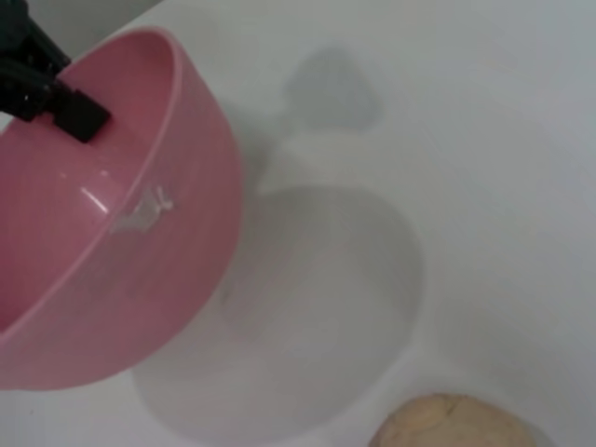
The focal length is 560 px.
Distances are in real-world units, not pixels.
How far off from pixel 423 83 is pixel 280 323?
6.96 inches

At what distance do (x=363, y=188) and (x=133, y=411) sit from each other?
171 millimetres

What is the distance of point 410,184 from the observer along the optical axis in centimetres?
31.2

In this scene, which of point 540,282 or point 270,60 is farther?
point 270,60

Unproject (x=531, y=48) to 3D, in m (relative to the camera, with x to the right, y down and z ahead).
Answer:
(0.135, -0.105, 0.339)

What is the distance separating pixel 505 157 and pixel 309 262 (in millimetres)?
118

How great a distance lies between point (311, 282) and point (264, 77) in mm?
184

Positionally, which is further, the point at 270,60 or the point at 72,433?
the point at 270,60

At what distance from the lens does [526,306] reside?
0.809 ft

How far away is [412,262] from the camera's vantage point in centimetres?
28.3

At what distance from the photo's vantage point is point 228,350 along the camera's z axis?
29.3cm

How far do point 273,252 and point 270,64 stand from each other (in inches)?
6.72

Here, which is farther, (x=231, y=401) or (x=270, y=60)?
(x=270, y=60)

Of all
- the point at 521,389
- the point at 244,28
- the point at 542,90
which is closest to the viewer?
the point at 521,389

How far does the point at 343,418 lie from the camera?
0.822 feet

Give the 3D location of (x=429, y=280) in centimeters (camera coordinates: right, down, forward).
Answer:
(6.1, 2.7, 27.3)

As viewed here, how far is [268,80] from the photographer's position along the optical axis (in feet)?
1.353

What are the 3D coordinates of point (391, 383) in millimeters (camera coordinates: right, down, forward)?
(39, 70, 251)

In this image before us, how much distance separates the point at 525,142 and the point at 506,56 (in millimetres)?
73

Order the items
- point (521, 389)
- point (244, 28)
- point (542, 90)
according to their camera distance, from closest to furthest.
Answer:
point (521, 389)
point (542, 90)
point (244, 28)

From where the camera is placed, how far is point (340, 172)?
13.19 inches

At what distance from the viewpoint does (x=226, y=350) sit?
29.4 cm

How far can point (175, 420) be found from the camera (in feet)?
0.918
